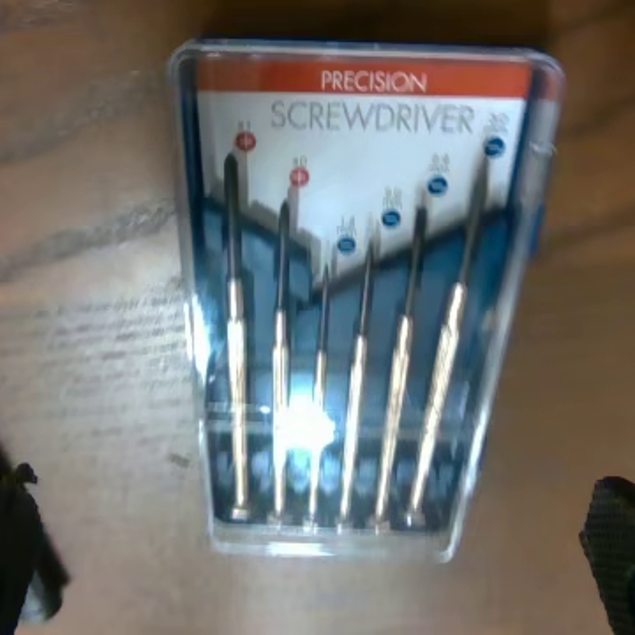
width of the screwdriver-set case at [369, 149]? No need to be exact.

0.07m or so.

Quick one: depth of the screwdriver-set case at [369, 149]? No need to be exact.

Maybe 0.12m.

